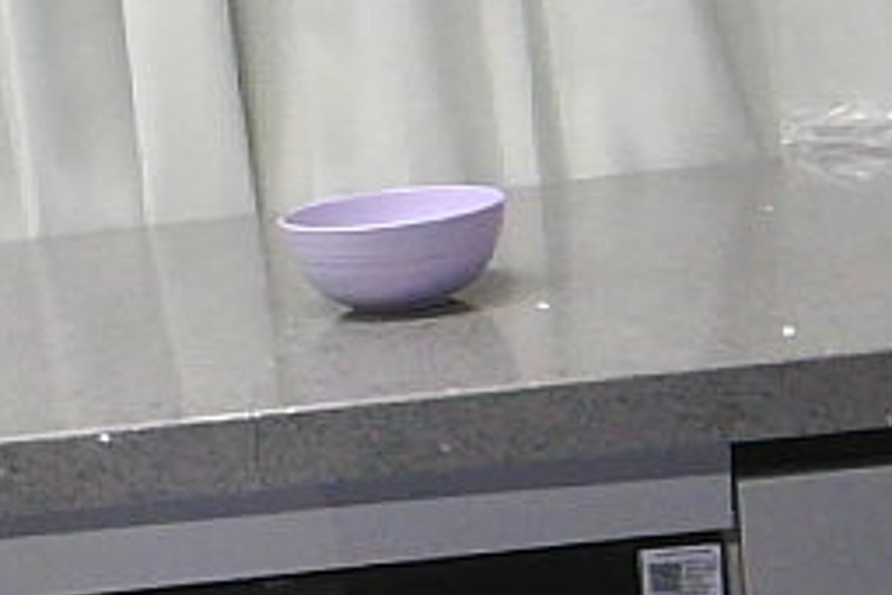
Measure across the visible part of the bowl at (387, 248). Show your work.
Physical size ≈ 12.0 cm
Opposite edges: (288, 248), (494, 248)
Size in the image = 494 − 288 = 206 px
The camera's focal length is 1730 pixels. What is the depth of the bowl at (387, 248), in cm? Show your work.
Distance from the camera = focal length × physical size / size in the image = 1730 × 12.0 / 206 = 100.8 cm
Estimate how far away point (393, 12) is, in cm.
141.3
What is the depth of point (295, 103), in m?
1.447
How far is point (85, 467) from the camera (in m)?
0.834
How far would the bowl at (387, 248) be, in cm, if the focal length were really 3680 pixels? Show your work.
Distance from the camera = focal length × physical size / size in the image = 3680 × 12.0 / 206 = 214.4 cm
